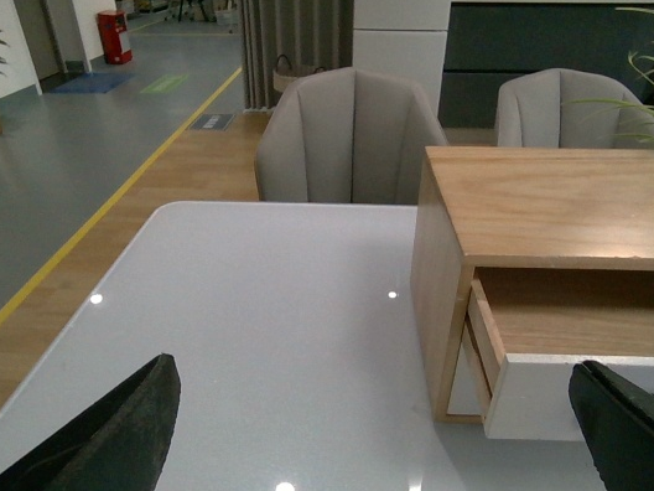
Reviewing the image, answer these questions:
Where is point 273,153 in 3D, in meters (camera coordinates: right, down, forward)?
(-0.124, -0.212, 1.155)

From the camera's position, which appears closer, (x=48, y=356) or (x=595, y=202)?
(x=595, y=202)

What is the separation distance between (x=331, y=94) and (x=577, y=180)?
743mm

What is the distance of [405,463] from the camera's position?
0.473 meters

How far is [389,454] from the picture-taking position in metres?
0.482

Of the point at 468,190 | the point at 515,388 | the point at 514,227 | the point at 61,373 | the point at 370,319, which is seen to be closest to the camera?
the point at 515,388

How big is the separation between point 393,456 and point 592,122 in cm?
110.2

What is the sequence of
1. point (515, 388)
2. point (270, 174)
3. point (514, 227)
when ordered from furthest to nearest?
point (270, 174), point (514, 227), point (515, 388)

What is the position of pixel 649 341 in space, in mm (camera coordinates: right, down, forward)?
(265, 79, 399)

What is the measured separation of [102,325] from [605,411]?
0.685 meters

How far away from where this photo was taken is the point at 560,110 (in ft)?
4.248

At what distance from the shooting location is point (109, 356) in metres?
0.612

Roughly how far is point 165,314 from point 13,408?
214mm

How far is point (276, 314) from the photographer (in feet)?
2.263

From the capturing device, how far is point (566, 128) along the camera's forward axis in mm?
1290

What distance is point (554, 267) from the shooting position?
39.8cm

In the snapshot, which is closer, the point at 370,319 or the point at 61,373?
the point at 61,373

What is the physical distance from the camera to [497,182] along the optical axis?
0.531 meters

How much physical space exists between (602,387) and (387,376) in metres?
0.505

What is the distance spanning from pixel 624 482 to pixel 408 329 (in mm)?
579

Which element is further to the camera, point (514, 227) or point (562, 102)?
point (562, 102)

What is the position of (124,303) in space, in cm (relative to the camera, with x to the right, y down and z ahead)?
(-29.3, 8.4, 71.1)

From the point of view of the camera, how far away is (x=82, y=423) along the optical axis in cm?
7.6
